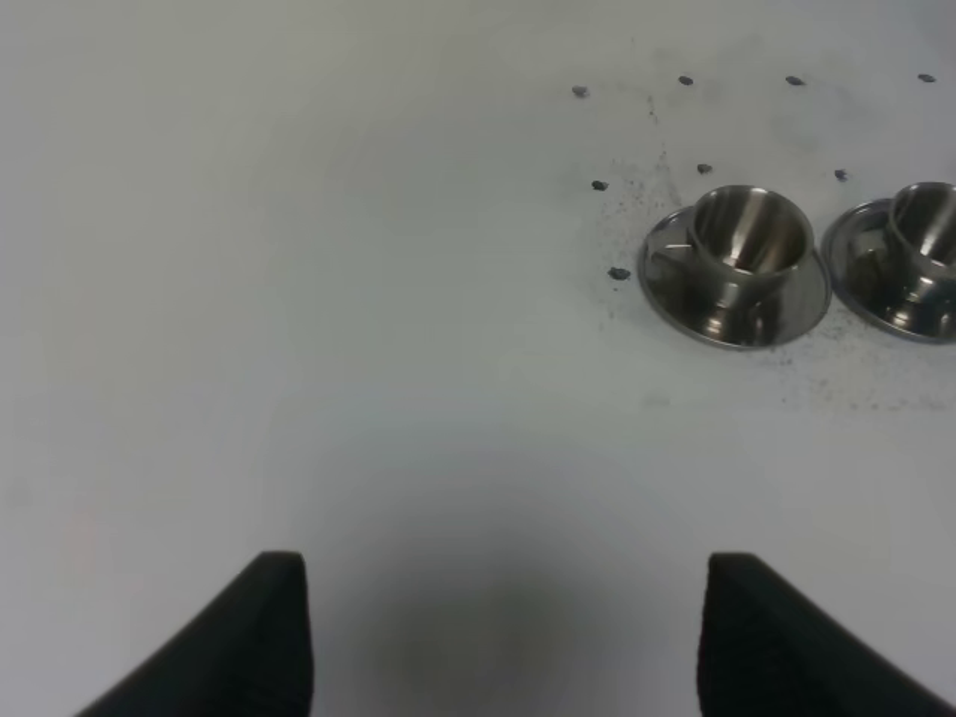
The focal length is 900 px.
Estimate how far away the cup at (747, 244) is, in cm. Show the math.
Actual size ≈ 5.6 cm
Endpoints: (695, 253), (812, 235)
Size in the image = √((812 − 695)² + (253 − 235)²) = 118 px
Distance = focal length × actual size / size in the image = 900 × 5.6 / 118 = 42.7 cm
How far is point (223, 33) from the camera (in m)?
0.566
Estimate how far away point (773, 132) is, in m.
0.535
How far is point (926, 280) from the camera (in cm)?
43.8
